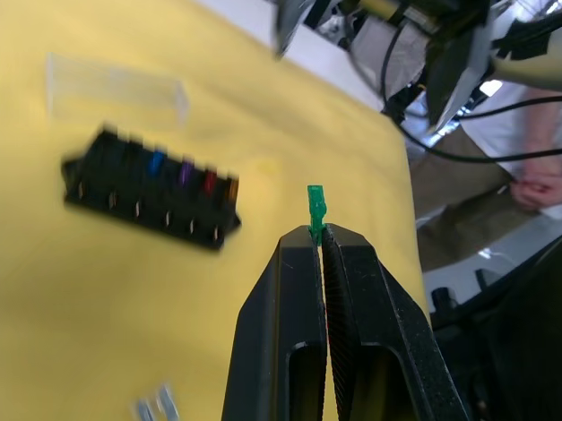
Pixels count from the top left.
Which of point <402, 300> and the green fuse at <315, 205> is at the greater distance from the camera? the green fuse at <315, 205>
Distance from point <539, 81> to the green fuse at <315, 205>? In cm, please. 35.7cm
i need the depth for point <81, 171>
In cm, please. 19.5cm
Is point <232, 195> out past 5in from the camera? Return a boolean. true
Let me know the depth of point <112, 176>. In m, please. 0.198m
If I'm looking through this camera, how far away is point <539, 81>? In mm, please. 337mm
